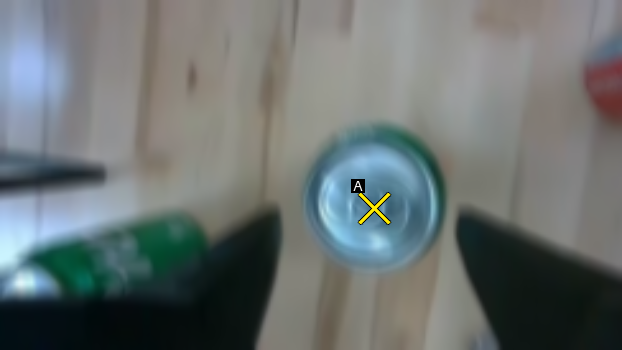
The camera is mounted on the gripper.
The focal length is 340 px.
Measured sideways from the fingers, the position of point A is 4 mm to the right.
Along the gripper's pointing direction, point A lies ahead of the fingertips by 26 mm.
